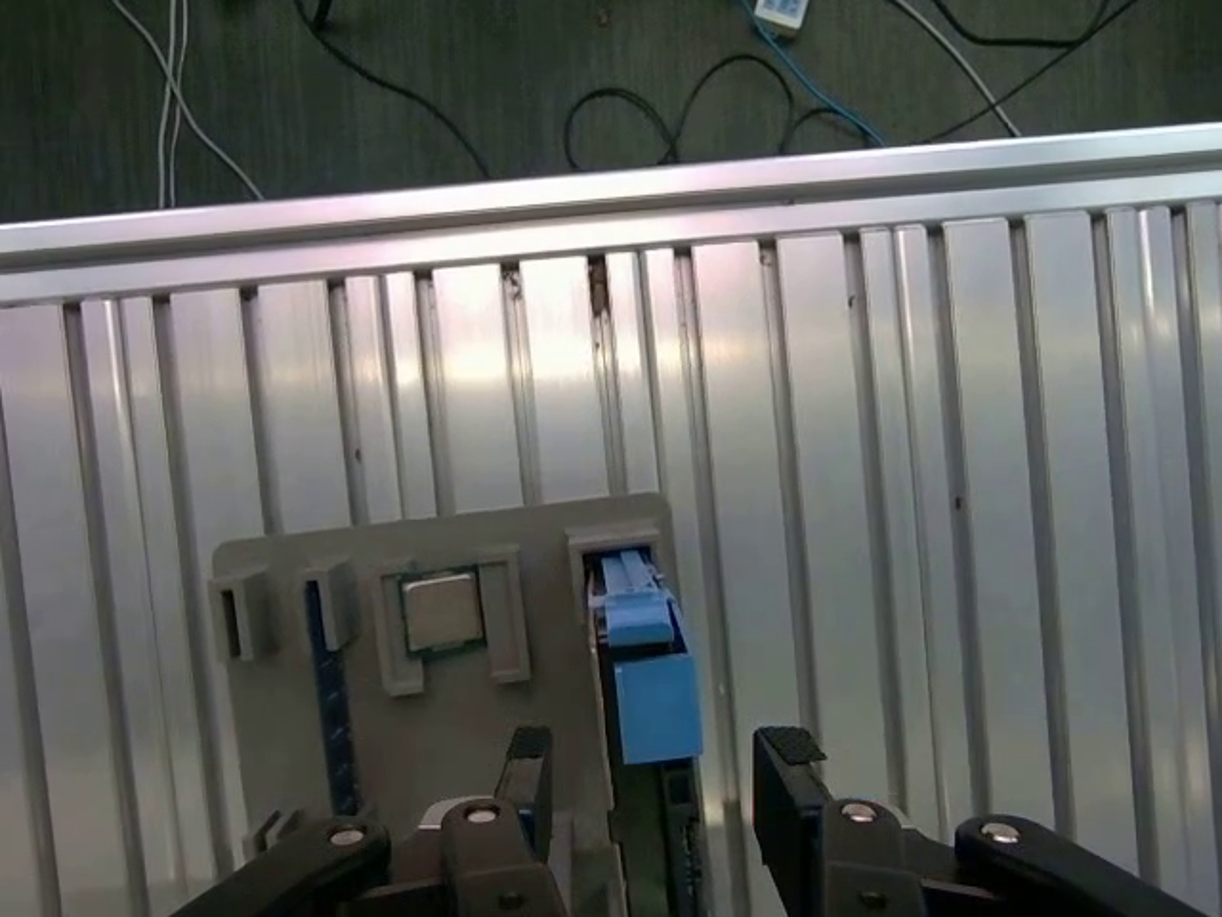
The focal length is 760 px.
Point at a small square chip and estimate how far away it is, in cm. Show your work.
Location: (442, 612)
Edges: (438, 576), (446, 650)
Span in the image = √((446 − 438)² + (650 − 576)²) = 74 px
Actual span ≈ 3.3 cm
Distance = focal length × actual span ÷ span in the image = 760 × 3.3 ÷ 74 = 33.9 cm
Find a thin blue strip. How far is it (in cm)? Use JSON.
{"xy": [329, 707], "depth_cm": 32.2}
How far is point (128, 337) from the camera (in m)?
0.343
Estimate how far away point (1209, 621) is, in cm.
36.6
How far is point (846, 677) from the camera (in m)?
0.357
